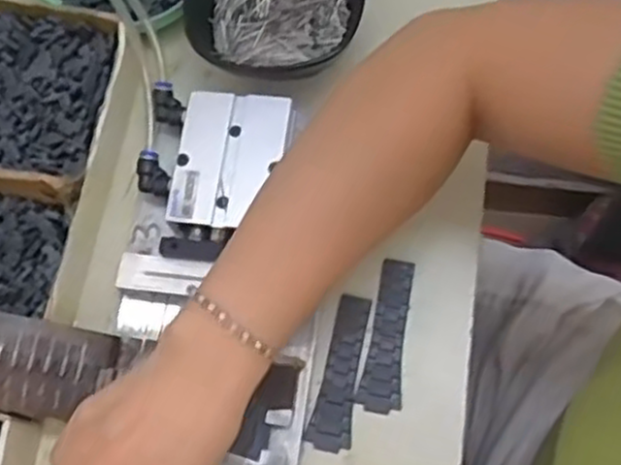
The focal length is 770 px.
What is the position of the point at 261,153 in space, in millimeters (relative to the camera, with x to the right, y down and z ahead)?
(-28, -45, 437)

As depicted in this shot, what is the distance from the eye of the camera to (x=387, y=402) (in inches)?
16.44

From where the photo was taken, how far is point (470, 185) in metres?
0.475

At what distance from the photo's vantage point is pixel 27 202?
43.3 cm

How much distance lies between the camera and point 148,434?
34.8 cm

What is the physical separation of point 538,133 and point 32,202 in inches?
10.83

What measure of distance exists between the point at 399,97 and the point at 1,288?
9.93 inches

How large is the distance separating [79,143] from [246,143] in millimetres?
101

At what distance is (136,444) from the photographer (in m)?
0.348

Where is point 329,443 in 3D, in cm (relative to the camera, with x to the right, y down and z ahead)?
(1.0, 11.4, 41.5)

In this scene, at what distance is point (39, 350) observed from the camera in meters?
0.400

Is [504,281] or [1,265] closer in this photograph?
[1,265]

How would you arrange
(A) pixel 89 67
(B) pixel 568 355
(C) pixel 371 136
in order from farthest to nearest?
(B) pixel 568 355 → (A) pixel 89 67 → (C) pixel 371 136

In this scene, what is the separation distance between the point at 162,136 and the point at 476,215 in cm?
20.1

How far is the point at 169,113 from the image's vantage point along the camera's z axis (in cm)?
45.8

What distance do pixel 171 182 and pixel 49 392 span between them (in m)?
0.132

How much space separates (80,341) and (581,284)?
0.405 meters

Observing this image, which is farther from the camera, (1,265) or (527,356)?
(527,356)

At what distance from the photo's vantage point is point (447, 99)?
348 mm

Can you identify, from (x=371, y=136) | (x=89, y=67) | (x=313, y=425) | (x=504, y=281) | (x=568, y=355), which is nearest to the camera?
(x=371, y=136)

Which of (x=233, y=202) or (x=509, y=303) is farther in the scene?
(x=509, y=303)

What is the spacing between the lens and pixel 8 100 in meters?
0.470

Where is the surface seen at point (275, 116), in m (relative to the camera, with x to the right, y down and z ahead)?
(-0.020, -0.067, 0.441)
